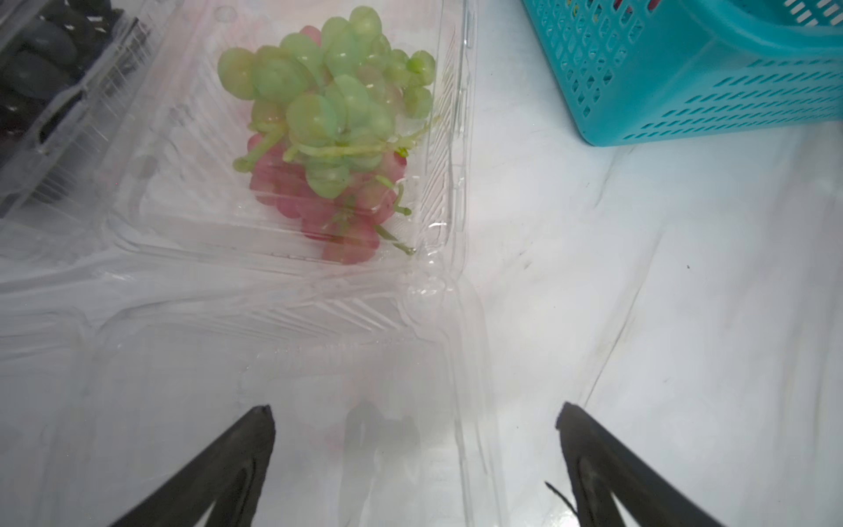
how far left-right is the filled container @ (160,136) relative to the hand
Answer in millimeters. Probably 151 millimeters left.
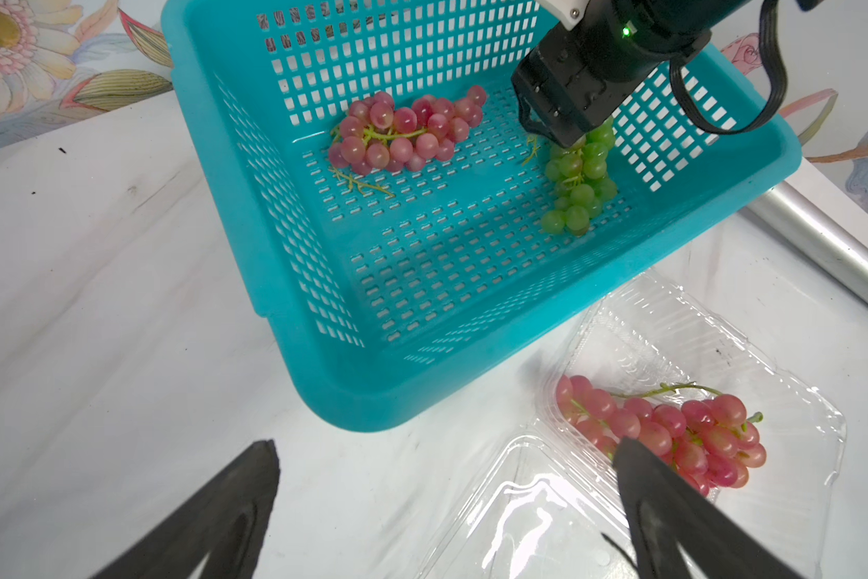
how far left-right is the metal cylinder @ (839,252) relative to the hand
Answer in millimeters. Probably 355 millimeters right.
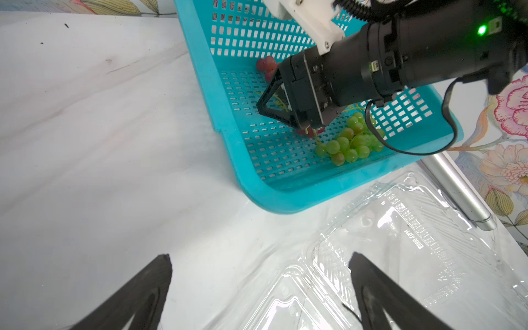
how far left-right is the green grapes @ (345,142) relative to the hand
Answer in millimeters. Probably 119 millimeters right.
